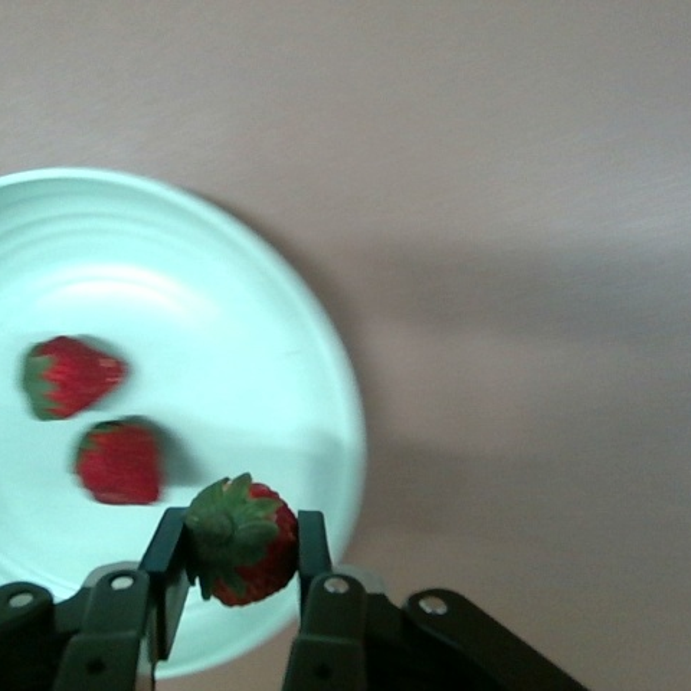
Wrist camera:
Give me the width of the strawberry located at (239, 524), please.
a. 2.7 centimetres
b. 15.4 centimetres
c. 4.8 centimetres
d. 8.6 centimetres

a

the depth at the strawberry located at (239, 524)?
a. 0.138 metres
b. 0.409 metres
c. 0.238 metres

a

